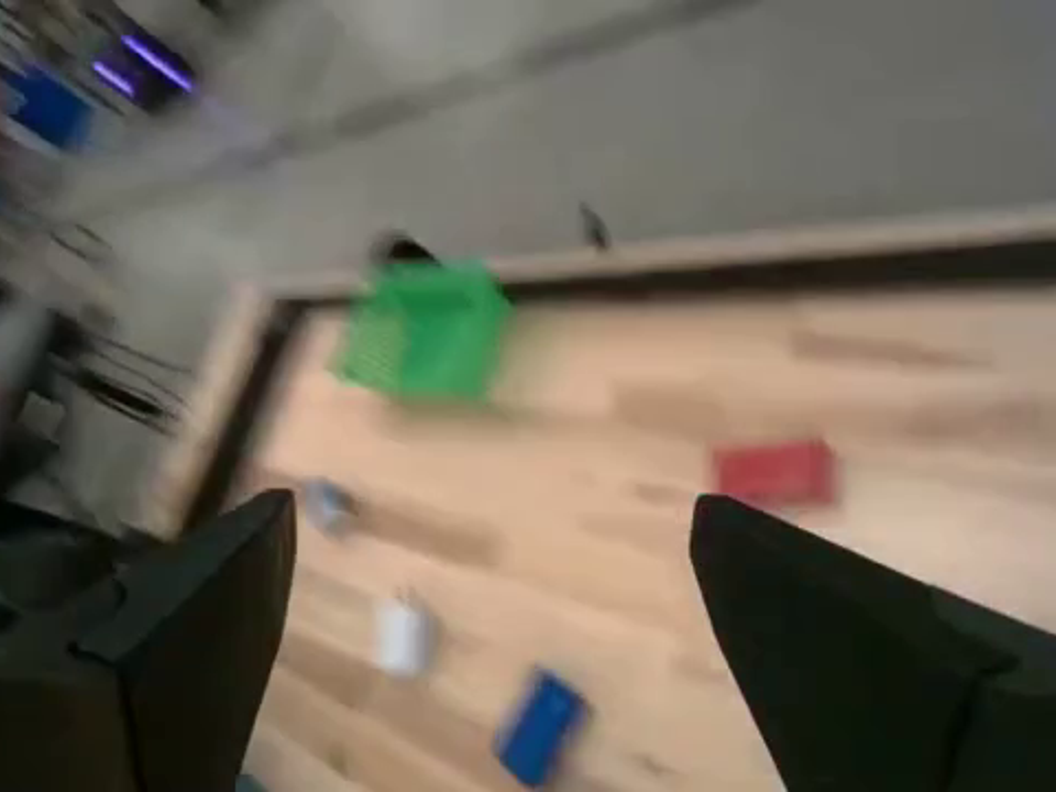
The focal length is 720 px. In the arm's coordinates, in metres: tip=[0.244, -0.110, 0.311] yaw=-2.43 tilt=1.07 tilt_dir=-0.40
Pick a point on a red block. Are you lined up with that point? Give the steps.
Red block: at (768, 474)
Spot straight below the gripper: (897, 729)
Error right in the picture ≈ -0.024 m
Error up in the picture ≈ 0.136 m
Picture right, in the arm's axes = (cos(yaw), sin(yaw)) = (cos(-2.43), sin(-2.43)) = (-0.757, -0.653)
Picture up, in the arm's axes = (-sin(yaw), cos(yaw)) = (0.653, -0.757)
Move = error right × picture right + error up × picture up = -0.024 × (-0.757, -0.653) + 0.136 × (0.653, -0.757) = (0.107, -0.087) m
Goal = tip + move = (0.244, -0.110) + (0.107, -0.087) = (0.351, -0.197) m
Distance to move = √(0.107² + (-0.087)²) = 0.138 m
Lined up (within 0.02 m)? 0.138 ≥ 0.02, so no
